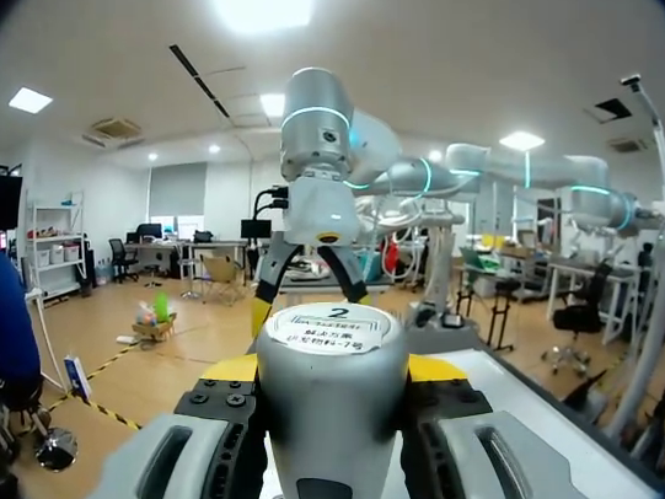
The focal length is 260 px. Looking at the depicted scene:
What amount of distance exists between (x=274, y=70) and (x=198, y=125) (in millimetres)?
1878

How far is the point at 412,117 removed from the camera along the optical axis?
316.8 cm

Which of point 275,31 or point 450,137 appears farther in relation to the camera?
point 450,137

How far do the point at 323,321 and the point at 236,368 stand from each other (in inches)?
1.55

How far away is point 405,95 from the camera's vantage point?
2549mm

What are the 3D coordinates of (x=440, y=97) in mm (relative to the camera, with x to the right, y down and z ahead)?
(1255, -1773, 2473)

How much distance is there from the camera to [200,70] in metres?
1.859

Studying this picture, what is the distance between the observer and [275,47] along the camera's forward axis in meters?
1.693

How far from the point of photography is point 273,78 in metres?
2.215

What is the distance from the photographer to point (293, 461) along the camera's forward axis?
2.73 inches

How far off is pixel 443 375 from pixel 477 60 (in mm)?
2636

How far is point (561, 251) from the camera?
377.2cm

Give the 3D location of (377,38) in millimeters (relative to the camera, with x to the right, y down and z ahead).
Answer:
(359, -1718, 1581)

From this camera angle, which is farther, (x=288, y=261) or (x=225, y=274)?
(x=225, y=274)

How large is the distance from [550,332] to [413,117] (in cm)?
328.7

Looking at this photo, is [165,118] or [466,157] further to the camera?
[165,118]

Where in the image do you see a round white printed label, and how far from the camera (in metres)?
(326, 328), 0.080 metres

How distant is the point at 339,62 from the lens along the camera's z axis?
1970 mm
